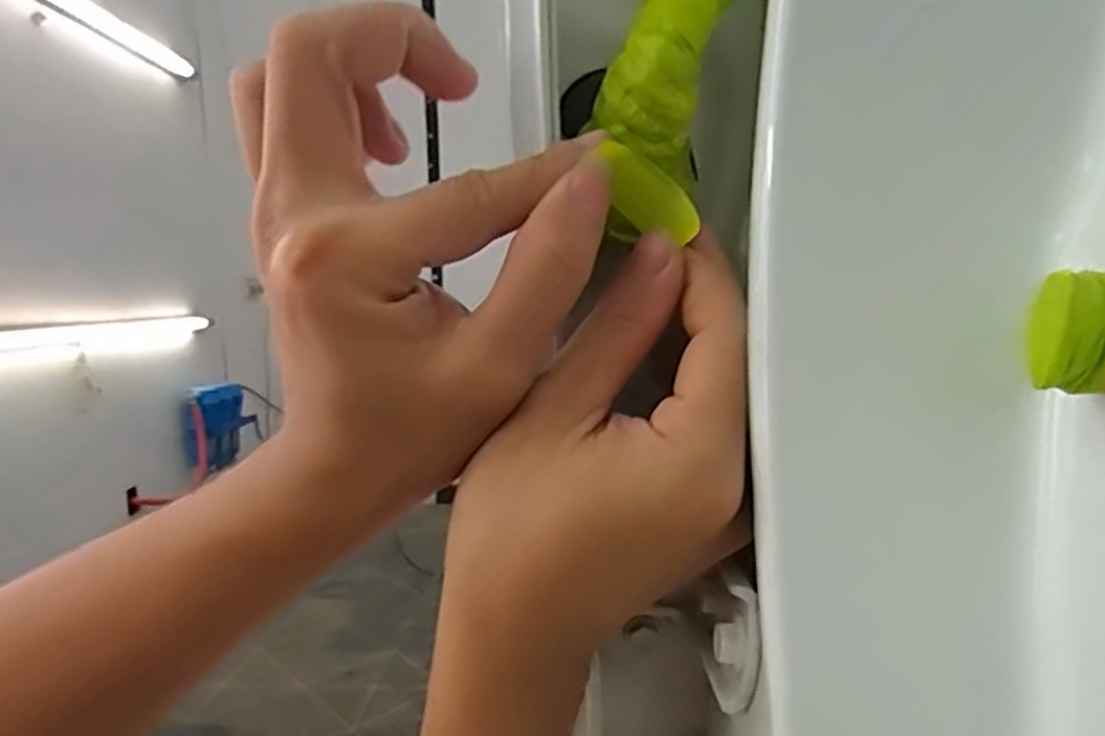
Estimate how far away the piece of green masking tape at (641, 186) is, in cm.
20.8
